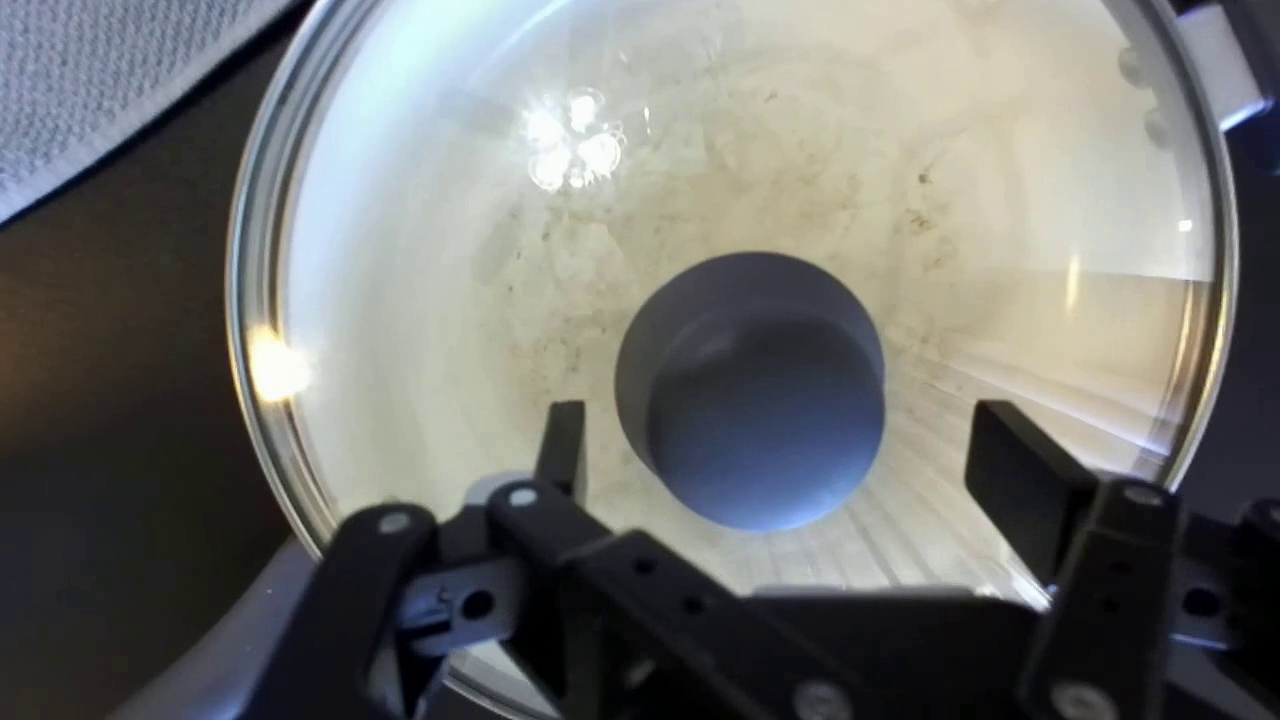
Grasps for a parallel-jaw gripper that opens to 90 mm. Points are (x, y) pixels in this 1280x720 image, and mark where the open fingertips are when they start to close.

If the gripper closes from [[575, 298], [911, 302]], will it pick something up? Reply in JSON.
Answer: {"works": true}

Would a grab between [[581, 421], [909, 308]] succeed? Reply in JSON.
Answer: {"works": true}

